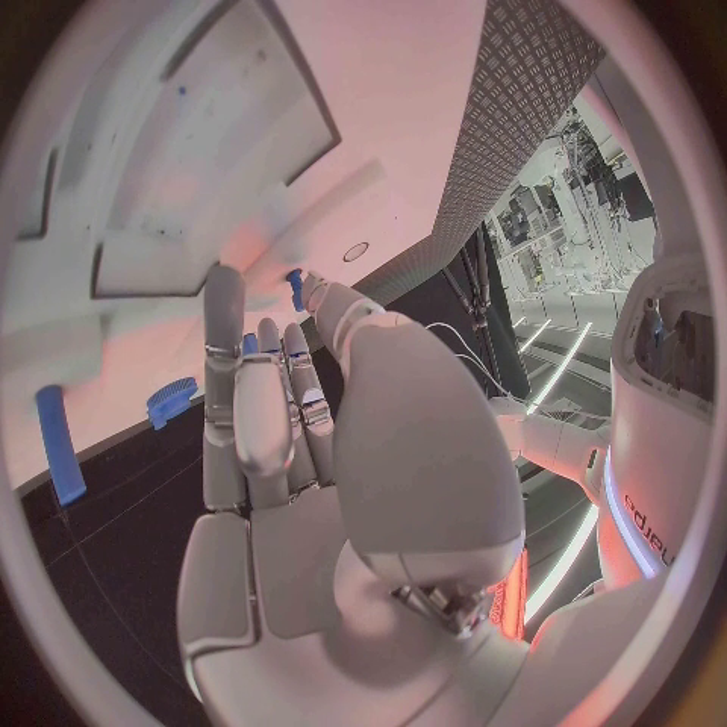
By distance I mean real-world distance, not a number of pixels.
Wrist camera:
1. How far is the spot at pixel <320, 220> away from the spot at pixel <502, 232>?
approx. 3562 mm
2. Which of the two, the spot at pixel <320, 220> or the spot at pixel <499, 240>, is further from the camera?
the spot at pixel <499, 240>
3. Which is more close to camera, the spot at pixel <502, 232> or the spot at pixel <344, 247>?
the spot at pixel <344, 247>
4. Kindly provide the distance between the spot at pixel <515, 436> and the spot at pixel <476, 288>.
approx. 414 mm
